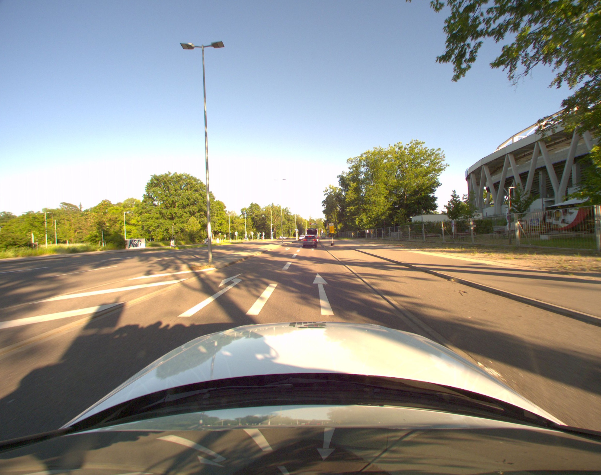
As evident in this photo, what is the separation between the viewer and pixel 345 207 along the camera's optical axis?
70.6 metres

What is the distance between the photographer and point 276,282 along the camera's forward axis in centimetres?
754

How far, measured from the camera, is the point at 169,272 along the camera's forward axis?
9.95 m

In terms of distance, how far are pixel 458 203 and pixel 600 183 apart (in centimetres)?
1622

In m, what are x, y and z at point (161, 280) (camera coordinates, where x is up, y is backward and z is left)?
(-1.56, -8.10, 5.17)

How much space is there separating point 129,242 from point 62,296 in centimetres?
3084

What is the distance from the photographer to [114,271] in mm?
10603

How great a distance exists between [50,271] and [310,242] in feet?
72.2

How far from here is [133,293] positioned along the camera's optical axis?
6.25m

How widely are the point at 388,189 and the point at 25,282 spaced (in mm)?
63035

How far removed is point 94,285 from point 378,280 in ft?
31.0

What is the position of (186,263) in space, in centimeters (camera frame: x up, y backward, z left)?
(-161, -1327, 696)

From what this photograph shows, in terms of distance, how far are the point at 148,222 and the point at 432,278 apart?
6447cm

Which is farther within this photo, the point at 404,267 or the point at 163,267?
the point at 163,267

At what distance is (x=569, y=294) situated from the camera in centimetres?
451

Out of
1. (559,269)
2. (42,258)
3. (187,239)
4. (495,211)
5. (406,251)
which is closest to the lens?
(559,269)

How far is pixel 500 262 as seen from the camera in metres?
8.79

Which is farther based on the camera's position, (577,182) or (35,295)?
(577,182)

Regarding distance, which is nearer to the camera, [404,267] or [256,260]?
[404,267]

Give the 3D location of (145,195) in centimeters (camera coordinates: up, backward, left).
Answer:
(1044, -5862, 4164)

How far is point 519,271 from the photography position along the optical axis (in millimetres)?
6839

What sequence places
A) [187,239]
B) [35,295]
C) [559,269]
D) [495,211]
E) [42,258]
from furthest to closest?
[495,211] > [187,239] > [42,258] > [559,269] > [35,295]

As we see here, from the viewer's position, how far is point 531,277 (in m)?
6.08
